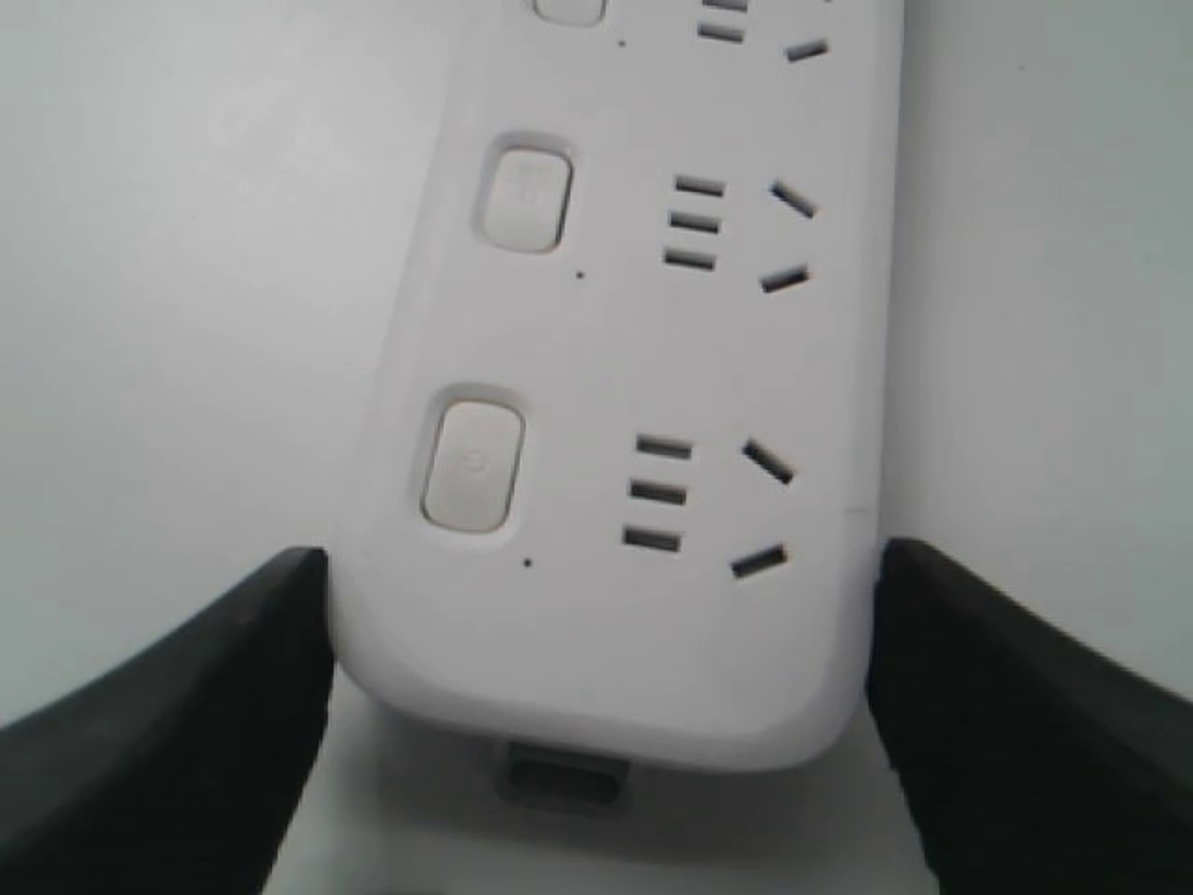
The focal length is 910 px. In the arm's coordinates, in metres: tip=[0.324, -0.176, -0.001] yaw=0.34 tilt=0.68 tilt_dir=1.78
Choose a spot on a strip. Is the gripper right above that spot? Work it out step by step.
Strip: pixel (616, 618)
Where the gripper would land: (605, 650)
Gap right in the picture ≈ 0.000 m
Gap up in the picture ≈ 0.003 m
Picture right, in the arm's axes = (cos(yaw), sin(yaw)) = (cos(0.34), sin(0.34)) = (0.943, 0.333)
Picture up, in the arm's axes = (-sin(yaw), cos(yaw)) = (-0.333, 0.943)
Move = gap right × picture right + gap up × picture up = 0.000 × (0.943, 0.333) + 0.003 × (-0.333, 0.943) = (-0.001, 0.003) m
Goal = tip + move = (0.324, -0.176) + (-0.001, 0.003) = (0.323, -0.173) m
Distance to move = √((-0.001)² + 0.003²) = 0.003 m
Lined up (within 0.02 m)? 0.003 < 0.02, so yes
